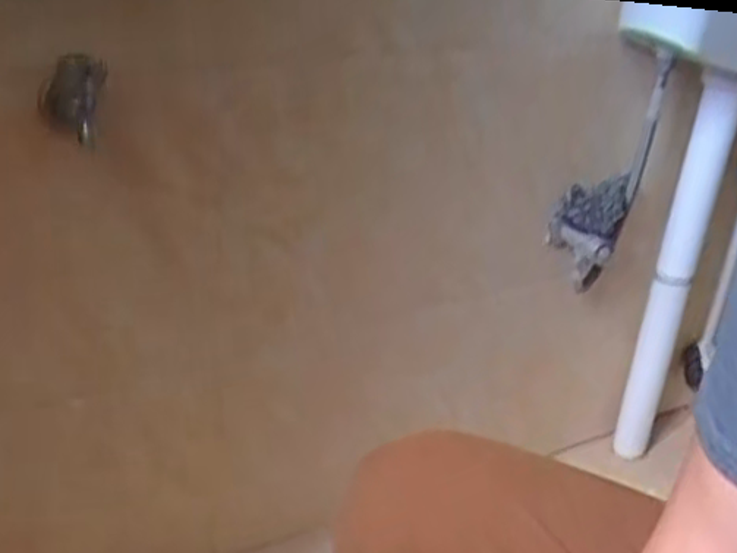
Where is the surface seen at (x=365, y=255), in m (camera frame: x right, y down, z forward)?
(-0.003, -0.022, 0.959)

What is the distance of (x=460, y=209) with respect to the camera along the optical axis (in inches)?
41.53

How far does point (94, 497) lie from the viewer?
0.912 meters

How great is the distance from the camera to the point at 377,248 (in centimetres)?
96.8

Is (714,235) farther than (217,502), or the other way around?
(714,235)

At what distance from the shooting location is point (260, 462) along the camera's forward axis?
40.12 inches

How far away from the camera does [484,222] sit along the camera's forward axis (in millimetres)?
1098

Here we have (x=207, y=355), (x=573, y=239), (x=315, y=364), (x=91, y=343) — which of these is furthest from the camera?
(x=573, y=239)

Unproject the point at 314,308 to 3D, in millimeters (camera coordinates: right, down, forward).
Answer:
(-57, 34, 945)

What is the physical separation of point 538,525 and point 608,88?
0.810m

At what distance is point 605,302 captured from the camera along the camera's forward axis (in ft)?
4.210

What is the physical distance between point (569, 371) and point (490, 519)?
861mm

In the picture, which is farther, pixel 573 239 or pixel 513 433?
pixel 513 433

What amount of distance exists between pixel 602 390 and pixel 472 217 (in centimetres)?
41.6

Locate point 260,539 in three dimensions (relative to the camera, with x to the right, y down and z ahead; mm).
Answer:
(-129, 312, 1058)

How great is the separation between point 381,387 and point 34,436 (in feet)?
1.401

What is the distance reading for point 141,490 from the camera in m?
0.940

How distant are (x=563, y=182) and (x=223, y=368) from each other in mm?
528

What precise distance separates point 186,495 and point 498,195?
1.668 ft

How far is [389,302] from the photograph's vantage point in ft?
3.404

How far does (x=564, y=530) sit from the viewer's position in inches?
18.47

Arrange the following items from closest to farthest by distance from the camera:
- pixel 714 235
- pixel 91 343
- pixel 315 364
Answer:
pixel 91 343
pixel 315 364
pixel 714 235
